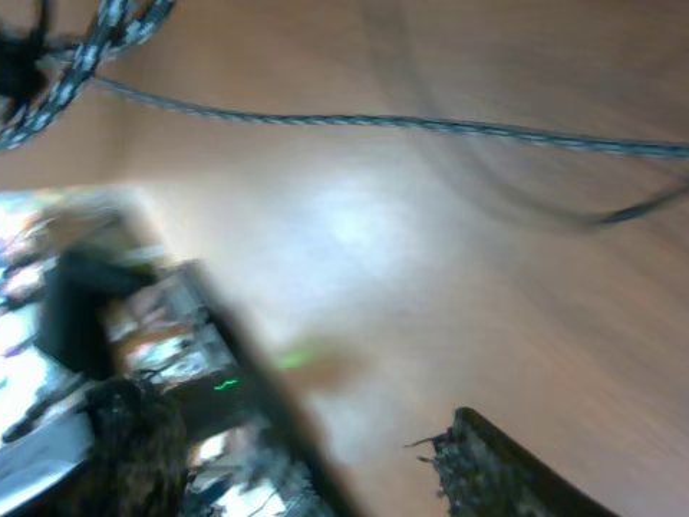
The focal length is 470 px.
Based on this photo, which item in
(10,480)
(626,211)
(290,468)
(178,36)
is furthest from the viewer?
(178,36)

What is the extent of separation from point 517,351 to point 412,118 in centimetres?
14.3

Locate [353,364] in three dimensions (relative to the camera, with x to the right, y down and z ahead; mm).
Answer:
(7, 83, 366)

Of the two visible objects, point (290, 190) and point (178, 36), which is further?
point (178, 36)

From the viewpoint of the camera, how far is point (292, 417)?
459 millimetres

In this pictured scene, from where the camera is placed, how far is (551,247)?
0.225m

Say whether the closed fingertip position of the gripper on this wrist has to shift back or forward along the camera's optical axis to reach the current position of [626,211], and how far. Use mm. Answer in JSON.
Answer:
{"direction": "forward", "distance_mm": 102}

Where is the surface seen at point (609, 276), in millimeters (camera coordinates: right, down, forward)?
(115, 8, 207)

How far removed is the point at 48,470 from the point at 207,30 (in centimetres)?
42.9

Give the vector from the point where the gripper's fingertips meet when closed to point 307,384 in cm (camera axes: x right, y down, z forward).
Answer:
(-2.9, 8.1, 33.5)

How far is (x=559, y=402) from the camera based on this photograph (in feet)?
0.774

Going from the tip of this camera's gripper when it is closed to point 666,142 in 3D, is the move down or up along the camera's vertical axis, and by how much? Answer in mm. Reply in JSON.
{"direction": "up", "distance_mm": 79}

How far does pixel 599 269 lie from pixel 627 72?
8.1 cm

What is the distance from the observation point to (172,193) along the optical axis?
63.6 centimetres

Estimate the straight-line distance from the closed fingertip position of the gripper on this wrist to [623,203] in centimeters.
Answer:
16.8

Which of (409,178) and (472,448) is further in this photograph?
(409,178)

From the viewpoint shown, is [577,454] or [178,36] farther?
[178,36]

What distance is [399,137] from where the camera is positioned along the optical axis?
288 millimetres

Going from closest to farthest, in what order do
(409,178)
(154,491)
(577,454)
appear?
(154,491), (577,454), (409,178)

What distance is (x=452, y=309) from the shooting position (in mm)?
279

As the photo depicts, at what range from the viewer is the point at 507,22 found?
0.222m

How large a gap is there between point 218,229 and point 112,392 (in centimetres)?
20.9

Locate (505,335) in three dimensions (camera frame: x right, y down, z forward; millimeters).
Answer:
(86, 41, 254)

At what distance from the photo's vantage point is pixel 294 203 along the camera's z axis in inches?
15.51

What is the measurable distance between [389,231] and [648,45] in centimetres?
16.7

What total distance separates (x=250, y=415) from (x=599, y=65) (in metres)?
0.403

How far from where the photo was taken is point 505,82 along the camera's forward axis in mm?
228
